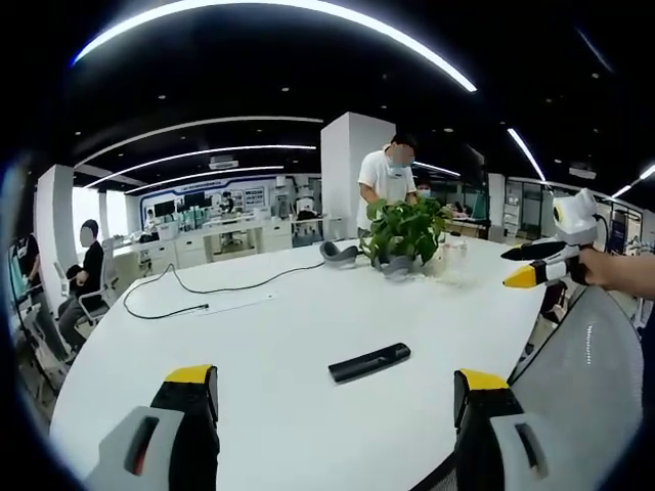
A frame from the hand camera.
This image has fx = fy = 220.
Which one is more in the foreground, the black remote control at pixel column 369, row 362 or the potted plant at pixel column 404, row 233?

the black remote control

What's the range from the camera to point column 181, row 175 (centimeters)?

approximately 412.3 centimeters

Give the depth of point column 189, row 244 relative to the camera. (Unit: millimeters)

approximately 2172 millimeters

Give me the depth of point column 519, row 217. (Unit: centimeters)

approximately 422.9 centimeters

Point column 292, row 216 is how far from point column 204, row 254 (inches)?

approximately 55.3 inches

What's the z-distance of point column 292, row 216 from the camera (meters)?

approximately 3.129 meters

